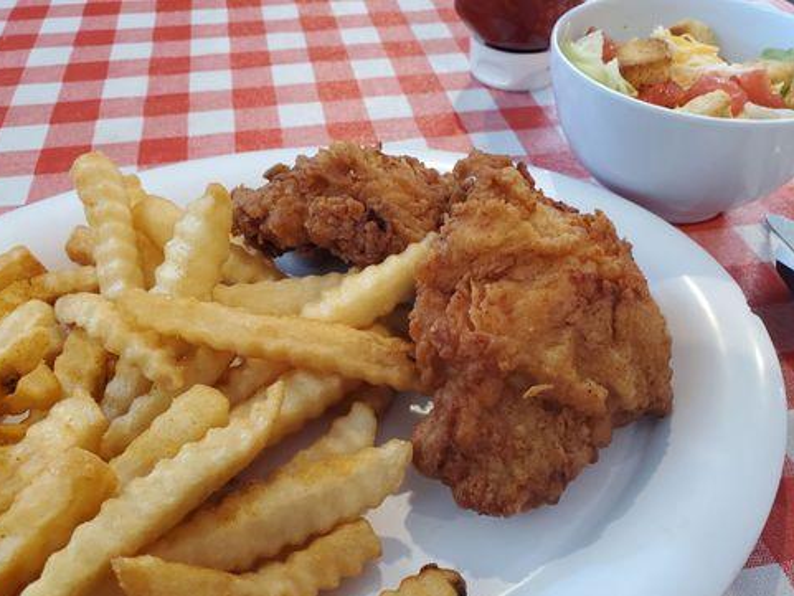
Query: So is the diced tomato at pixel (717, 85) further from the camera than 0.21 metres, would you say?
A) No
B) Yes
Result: B)
